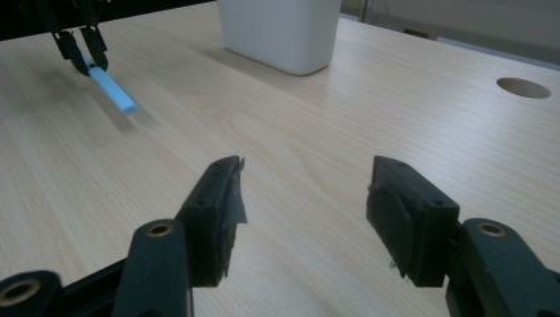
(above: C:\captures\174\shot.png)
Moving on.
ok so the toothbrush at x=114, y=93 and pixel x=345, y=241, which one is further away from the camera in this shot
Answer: the toothbrush at x=114, y=93
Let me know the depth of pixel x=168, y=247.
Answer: ~6.0cm
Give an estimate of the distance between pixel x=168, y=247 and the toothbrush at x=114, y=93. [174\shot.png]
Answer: ~23.1cm
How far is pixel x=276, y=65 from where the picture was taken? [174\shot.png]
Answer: ~32.4cm
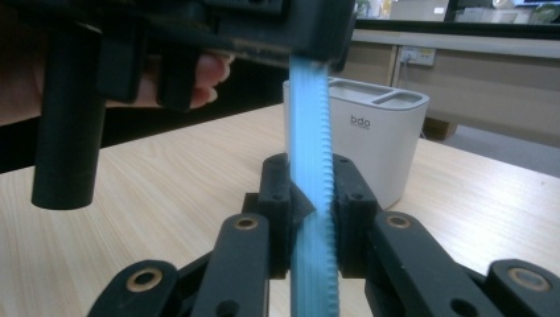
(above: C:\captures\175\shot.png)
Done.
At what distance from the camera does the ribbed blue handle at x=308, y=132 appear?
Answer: ~9.1cm
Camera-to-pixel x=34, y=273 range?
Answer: ~22.4cm
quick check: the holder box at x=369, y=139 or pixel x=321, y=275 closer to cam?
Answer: pixel x=321, y=275
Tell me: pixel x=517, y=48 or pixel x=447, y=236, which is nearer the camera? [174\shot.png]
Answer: pixel x=447, y=236
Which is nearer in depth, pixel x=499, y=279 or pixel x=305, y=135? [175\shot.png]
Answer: pixel x=499, y=279
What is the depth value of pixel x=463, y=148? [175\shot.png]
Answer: ~190.1cm
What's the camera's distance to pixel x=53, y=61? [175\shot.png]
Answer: ~13.0cm
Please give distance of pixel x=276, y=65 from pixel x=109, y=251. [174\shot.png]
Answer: ~24.8cm
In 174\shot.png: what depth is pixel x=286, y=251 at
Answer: ~15.5cm
